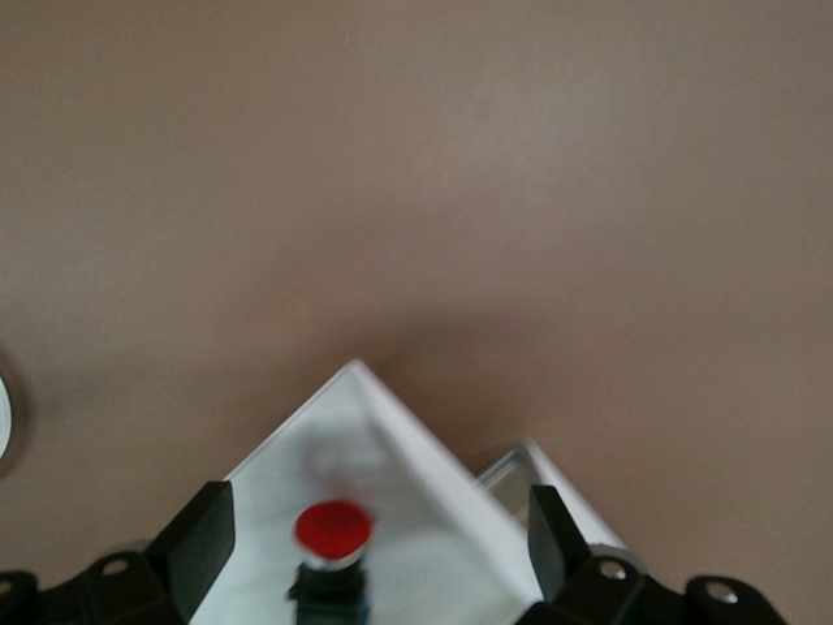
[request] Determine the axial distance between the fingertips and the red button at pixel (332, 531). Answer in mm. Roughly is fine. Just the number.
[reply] 81
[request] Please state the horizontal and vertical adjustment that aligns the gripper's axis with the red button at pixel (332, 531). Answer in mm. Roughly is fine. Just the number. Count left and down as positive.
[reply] (32, 59)
